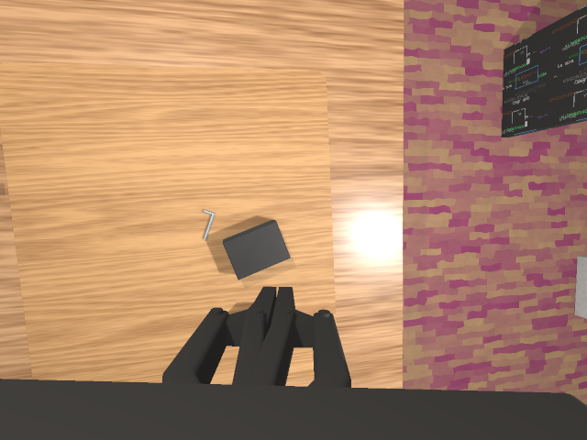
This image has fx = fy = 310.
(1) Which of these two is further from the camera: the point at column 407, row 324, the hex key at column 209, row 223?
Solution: the point at column 407, row 324
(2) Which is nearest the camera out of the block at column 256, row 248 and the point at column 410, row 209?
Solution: the block at column 256, row 248
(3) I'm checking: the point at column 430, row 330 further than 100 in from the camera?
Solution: no
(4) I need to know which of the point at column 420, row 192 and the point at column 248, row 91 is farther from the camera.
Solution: the point at column 420, row 192
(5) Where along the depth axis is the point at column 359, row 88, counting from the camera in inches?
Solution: 17.6 in
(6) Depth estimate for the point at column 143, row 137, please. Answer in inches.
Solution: 15.6 in
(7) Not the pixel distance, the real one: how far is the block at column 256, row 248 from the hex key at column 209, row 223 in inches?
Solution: 2.9 in
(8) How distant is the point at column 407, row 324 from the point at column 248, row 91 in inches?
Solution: 57.0 in
